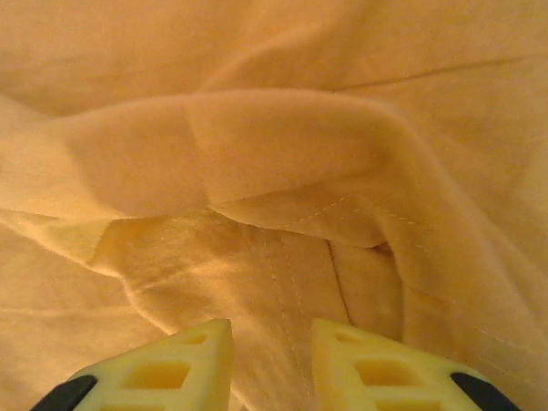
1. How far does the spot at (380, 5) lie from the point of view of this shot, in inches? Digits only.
4.9
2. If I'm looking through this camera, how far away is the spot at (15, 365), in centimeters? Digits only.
14.9
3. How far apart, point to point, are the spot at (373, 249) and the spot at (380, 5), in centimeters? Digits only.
8.5
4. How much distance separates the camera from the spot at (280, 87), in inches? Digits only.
5.1
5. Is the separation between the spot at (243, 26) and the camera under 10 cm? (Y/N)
N
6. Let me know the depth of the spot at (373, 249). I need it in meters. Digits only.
0.121
